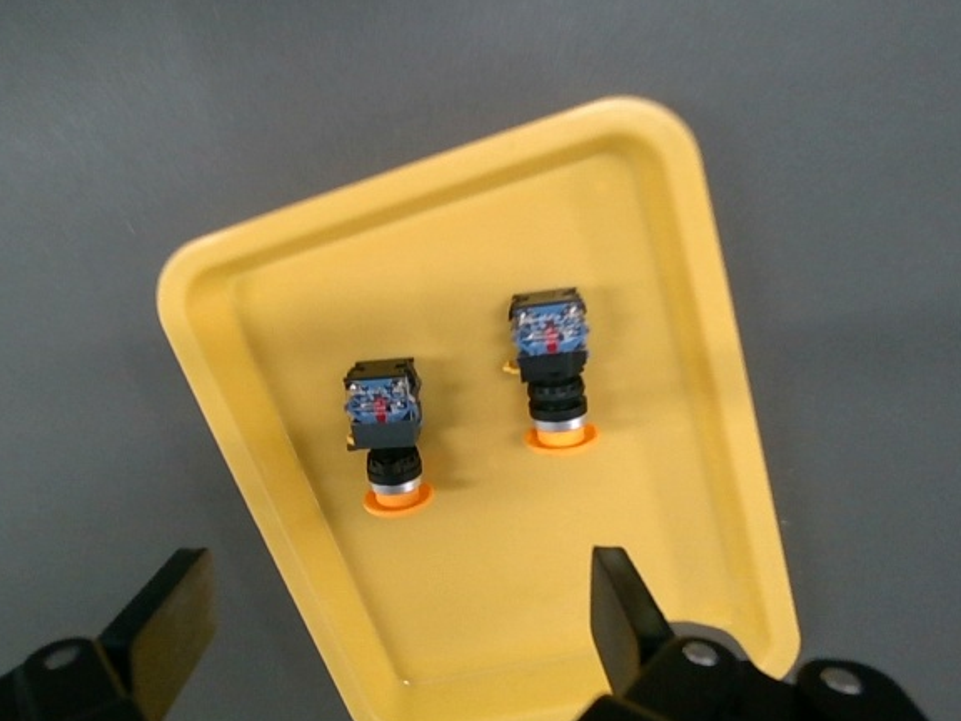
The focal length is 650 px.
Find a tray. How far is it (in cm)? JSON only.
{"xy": [444, 615], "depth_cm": 39.9}
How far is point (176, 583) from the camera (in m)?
0.131
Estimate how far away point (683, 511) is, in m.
0.361
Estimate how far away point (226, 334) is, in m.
0.344
